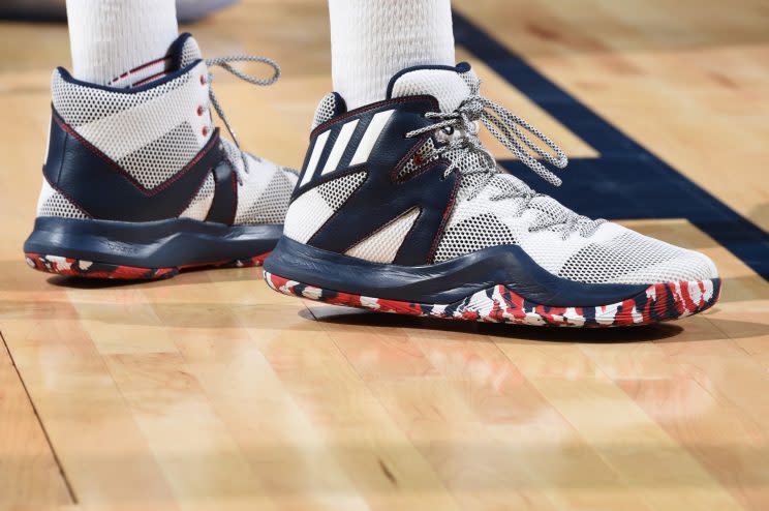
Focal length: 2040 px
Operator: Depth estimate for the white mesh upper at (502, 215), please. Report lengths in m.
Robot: 1.46 m
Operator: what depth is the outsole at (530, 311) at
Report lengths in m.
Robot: 1.44 m
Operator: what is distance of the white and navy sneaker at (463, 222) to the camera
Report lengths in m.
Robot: 1.46 m
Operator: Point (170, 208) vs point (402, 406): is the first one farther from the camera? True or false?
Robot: true
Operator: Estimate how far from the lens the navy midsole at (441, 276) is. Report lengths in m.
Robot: 1.46 m
